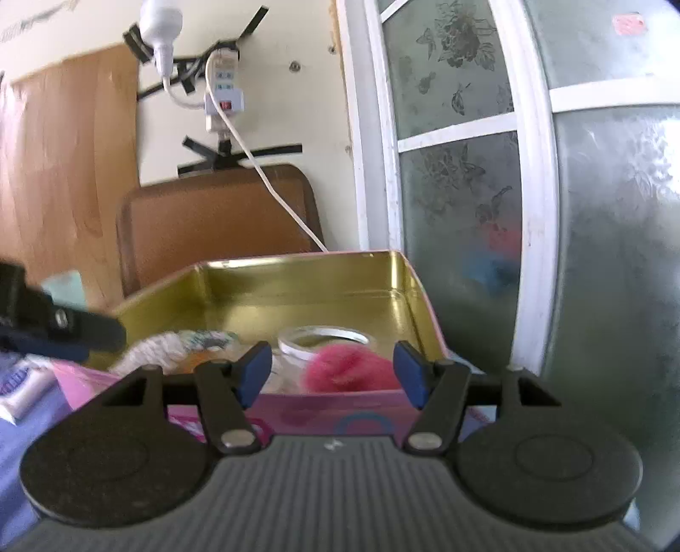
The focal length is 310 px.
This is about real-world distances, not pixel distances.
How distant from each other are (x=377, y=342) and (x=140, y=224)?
43.0 cm

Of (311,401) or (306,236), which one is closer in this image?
(311,401)

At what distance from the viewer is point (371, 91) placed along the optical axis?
1.760 ft

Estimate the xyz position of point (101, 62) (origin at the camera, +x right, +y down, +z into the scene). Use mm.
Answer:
(-442, -405, 384)

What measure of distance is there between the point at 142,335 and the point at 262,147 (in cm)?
39.0

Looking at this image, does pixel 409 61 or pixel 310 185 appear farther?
pixel 310 185

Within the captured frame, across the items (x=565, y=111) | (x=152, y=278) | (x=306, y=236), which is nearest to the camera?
(x=565, y=111)

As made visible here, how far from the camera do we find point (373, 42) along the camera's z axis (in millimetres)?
500

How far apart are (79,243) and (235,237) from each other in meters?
0.32

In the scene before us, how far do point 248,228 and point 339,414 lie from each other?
17.30 inches

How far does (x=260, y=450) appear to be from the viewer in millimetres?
55

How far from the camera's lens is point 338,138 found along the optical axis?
586 millimetres

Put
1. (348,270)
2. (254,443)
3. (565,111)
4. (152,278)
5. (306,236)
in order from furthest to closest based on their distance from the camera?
(306,236)
(152,278)
(348,270)
(565,111)
(254,443)

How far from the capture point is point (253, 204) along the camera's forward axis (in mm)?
524

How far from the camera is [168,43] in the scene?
14.30 inches

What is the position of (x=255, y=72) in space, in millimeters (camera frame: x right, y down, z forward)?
(-143, -382, 507)

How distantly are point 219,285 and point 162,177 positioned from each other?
0.761 feet

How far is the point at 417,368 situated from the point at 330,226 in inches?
20.98

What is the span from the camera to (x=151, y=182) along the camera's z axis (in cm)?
48.4

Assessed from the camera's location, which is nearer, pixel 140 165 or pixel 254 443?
pixel 254 443

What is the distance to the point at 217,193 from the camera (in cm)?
50.2

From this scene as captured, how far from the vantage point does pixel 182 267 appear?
1.626 ft

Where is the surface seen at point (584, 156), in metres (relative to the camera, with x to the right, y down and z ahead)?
(0.218, -0.100, 0.194)
